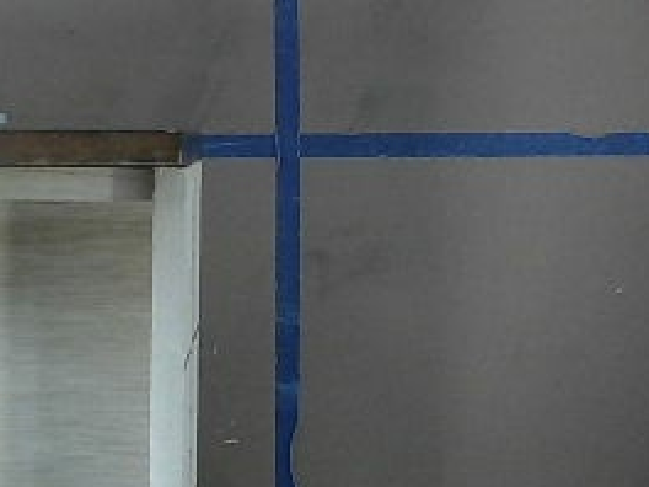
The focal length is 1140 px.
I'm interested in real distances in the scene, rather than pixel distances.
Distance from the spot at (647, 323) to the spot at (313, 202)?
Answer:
~15.0 centimetres.
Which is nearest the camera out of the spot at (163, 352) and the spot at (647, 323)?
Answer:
The spot at (163, 352).
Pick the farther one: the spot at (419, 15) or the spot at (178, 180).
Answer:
The spot at (419, 15).
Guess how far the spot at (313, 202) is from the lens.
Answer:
~47.6 centimetres.
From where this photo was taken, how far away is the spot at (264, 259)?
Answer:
~48.1 centimetres.
